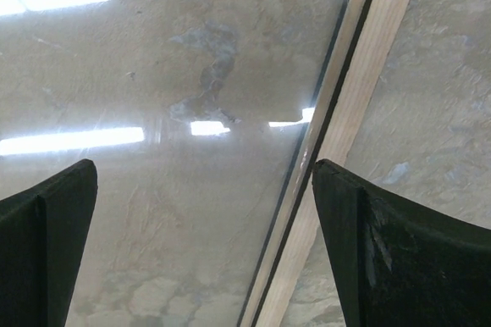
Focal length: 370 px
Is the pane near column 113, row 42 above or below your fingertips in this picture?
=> The pane near column 113, row 42 appears above the fingertips in the picture.
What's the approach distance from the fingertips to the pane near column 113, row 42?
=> About 2.5 in along the axis.
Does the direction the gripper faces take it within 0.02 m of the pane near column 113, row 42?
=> No
